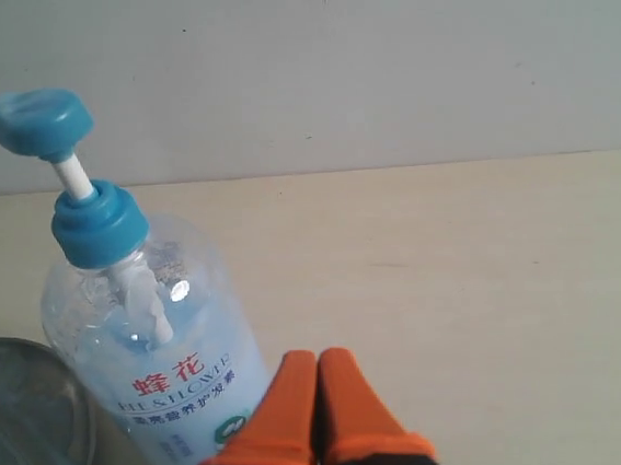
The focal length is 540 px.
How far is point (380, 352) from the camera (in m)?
0.404
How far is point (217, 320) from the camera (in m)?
0.258
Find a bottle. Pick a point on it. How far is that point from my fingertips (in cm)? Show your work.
Where the fingertips would meet: at (317, 392), depth ≈ 12.0 cm
Bottle: at (142, 316), depth ≈ 23.1 cm
Forward = object depth − fingertip depth = 23.1 − 12.0 = 11.1 cm
Right of the fingertips ≈ -7.3 cm
Down from the fingertips ≈ -0.1 cm
Total distance = √(forward² + right² + down²) = √(11.1² + (-7.3)² + (-0.1)²) = 13.3 cm
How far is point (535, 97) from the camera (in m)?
0.501
